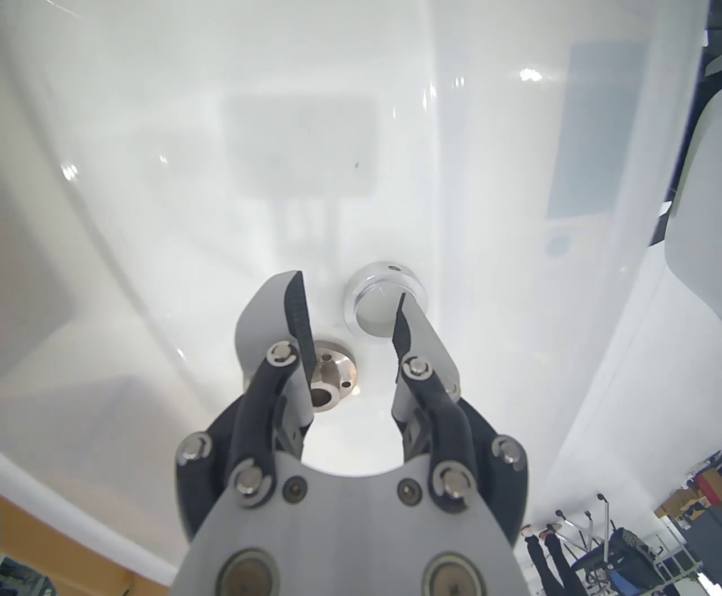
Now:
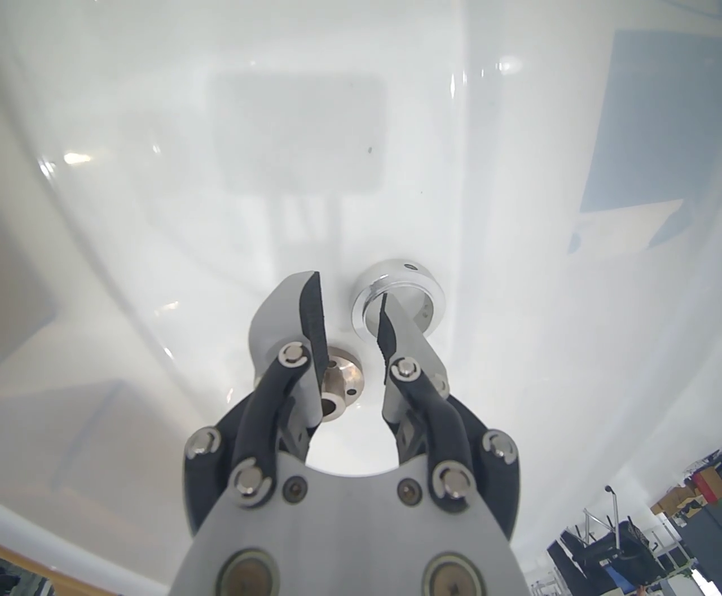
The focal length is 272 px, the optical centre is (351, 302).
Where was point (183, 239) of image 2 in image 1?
[194, 242]
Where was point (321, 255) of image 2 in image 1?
[319, 254]
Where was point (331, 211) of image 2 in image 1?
[326, 215]
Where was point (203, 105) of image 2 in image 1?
[213, 124]
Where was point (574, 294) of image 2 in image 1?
[553, 289]
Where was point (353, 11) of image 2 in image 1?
[343, 43]
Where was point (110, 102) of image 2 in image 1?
[130, 121]
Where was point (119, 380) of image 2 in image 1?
[130, 375]
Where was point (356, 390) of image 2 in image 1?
[350, 383]
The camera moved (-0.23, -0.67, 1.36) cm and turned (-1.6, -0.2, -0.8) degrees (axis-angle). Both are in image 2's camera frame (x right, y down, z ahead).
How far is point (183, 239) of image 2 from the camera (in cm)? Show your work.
In image 1: (194, 242)
Lens distortion: small
Without the rotation = (194, 242) rotated by (1.6, 0.2, 0.8) degrees = (195, 232)
Parallax in x = 195 - 183 = 12 px
Pixels from centre = 195 - 351 = -156 px
Depth = (focal length * move right - pixels from centre * move ahead) / parallax = (272 * (-0.23) - (-156) * 1.36) / 12 = (-62.56 - (-212.16)) / 12 = 149.6 / 12 = 12.5 cm
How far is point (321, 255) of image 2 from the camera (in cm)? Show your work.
In image 1: (319, 254)
Lens distortion: small
Without the rotation = (319, 254) rotated by (1.6, 0.2, 0.8) degrees = (321, 246)
Parallax in y = 246 - 255 = -9 px, too small to triangulate
Estimated depth: about 13.4 cm
